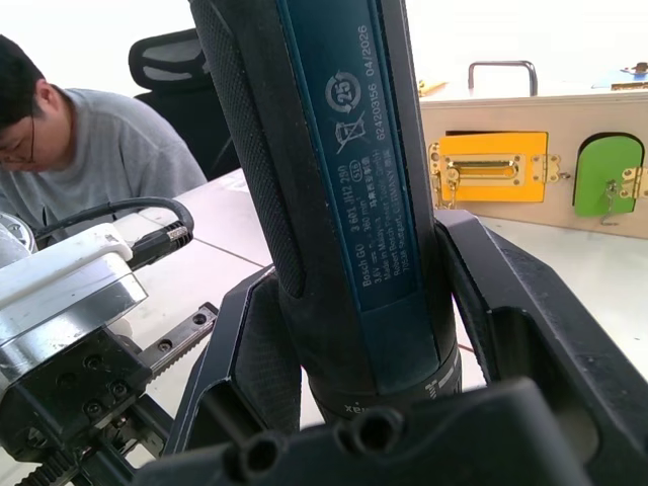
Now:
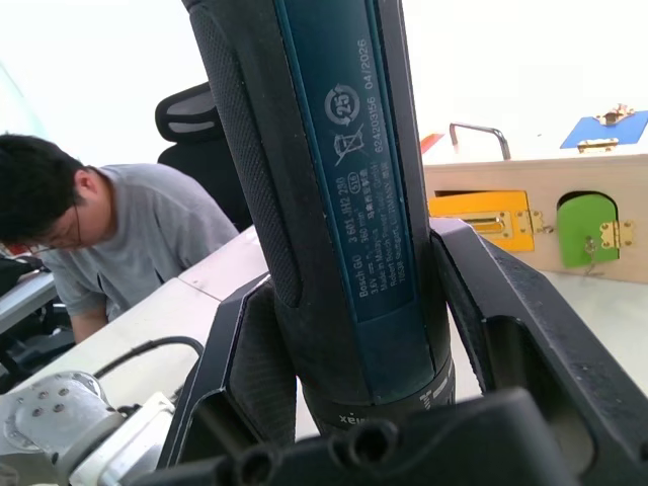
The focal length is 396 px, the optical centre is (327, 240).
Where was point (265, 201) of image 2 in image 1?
on the gripper
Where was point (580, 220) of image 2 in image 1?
[602, 164]
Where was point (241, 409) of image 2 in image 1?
on the gripper
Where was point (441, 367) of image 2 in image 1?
on the gripper
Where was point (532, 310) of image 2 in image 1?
on the gripper
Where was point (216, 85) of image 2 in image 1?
on the gripper
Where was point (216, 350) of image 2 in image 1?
on the gripper
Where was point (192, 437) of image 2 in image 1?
on the gripper
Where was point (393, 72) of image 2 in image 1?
on the gripper
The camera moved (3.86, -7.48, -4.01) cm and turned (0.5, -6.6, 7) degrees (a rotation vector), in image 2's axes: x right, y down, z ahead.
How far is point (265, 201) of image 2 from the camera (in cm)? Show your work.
Same point in image 1: it moves with the camera, so can't triangulate
Estimated depth ≈ 6.5 cm
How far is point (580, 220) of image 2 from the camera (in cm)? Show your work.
Same point in image 1: (602, 164)
Lens distortion: small
With the camera's turn undone = (602, 164) rotated by (-0.5, 6.6, -7) degrees = (662, 122)
Disparity in y = 122 - 220 = -98 px
Pixels from centre = 122 - 240 = -118 px
Depth = (focal length · move down - pixels from centre · move ahead) / disparity = (396 · (-7.48) - (-118) · (-4.01)) / (-98) = (-2962.08 - 473.18) / (-98) = -3435.26 / (-98) = 35.1 cm
